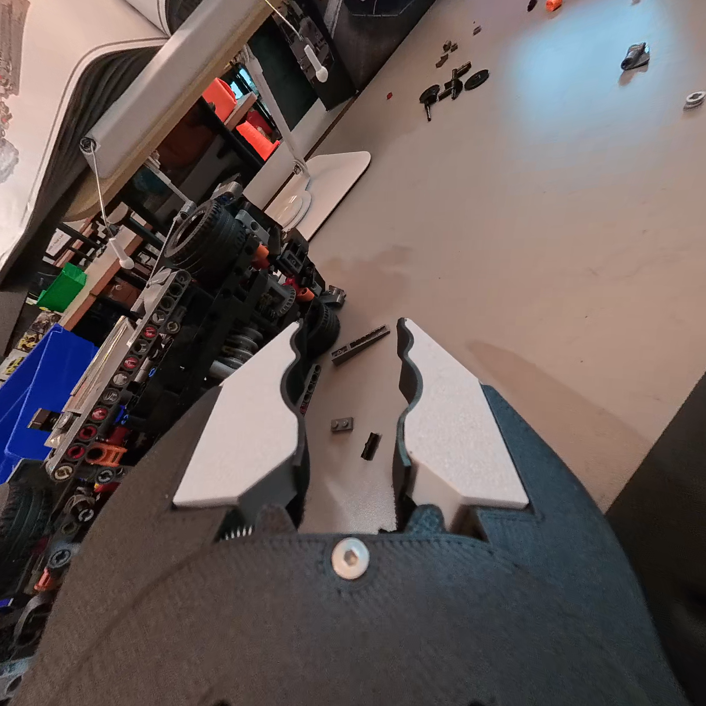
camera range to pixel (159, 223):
42.7 in
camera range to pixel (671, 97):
7.0 in
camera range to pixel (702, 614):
3.2 in
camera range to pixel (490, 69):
11.8 in
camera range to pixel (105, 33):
8.8 in
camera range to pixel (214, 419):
3.2 in
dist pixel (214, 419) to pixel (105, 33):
13.0 in
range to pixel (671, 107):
6.9 in
